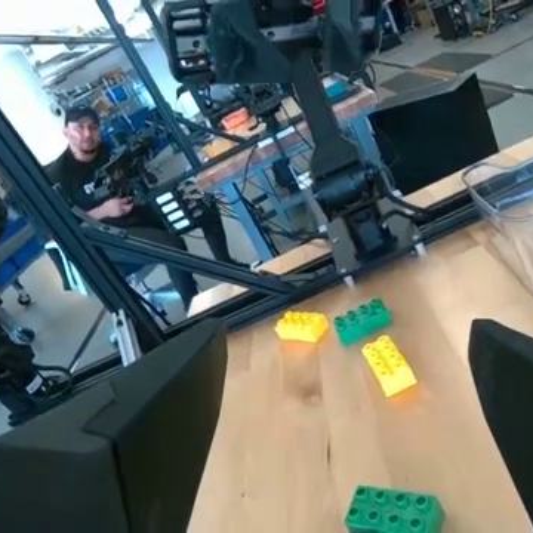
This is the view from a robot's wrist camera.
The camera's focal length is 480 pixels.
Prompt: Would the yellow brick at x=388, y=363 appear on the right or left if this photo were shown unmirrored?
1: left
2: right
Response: 2: right

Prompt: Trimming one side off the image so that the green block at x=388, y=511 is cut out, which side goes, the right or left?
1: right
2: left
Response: 1: right

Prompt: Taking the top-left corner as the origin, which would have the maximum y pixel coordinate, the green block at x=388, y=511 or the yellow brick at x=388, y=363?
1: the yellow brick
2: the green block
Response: 2: the green block

